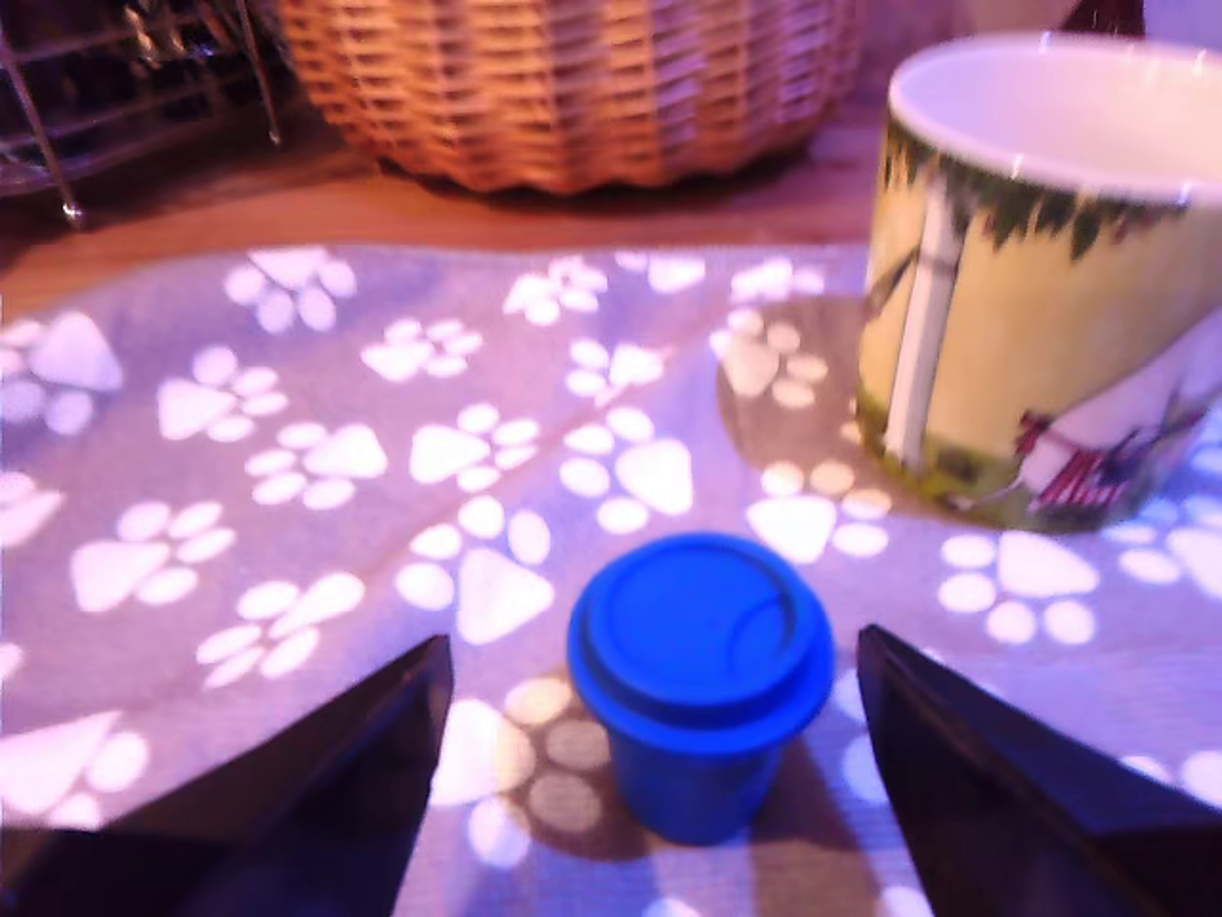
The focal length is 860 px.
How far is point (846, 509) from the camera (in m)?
0.189
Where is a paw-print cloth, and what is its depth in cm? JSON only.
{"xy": [294, 463], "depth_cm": 20.5}
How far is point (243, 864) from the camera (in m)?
0.074
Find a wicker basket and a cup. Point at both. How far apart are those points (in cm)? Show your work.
Wicker basket: at (566, 96), depth ~ 27.5 cm
Cup: at (701, 654), depth ~ 11.1 cm
Offset across the image ~ 14.5 cm
Depth offset = 27.5 - 11.1 = 16.4 cm
Total distance = sqrt(offset across the image**2 + depth offset**2) = sqrt(14.5**2 + 16.4**2) = 21.9 cm
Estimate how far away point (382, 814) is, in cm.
10.2
